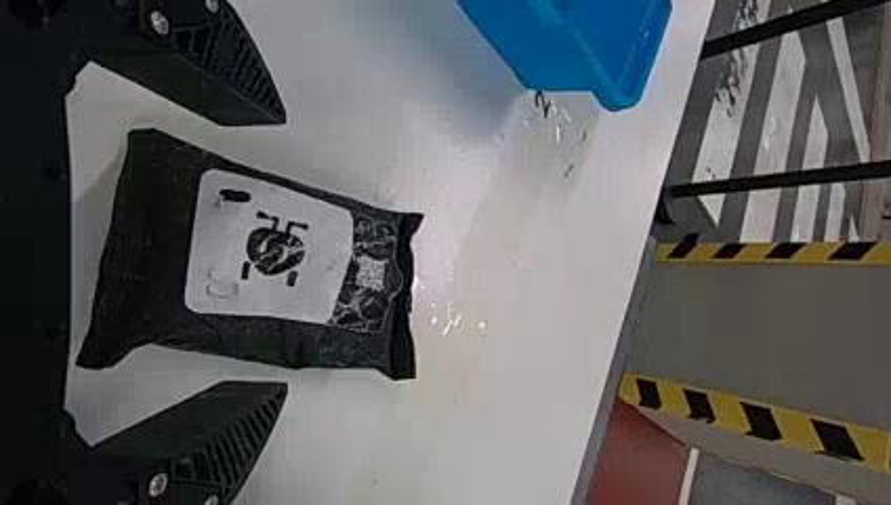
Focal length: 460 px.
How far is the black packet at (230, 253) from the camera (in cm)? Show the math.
Real span: about 12.7 cm
Endpoints: (106, 248), (412, 261)
Span in pixels = sqrt((412 - 106)^2 + (261 - 248)^2) = 306 px
Depth = focal length * real span / span in pixels = 460 * 12.7 / 306 = 19.1 cm
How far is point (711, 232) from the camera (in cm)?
249.2
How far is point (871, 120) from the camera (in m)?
5.918
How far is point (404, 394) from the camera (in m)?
0.262
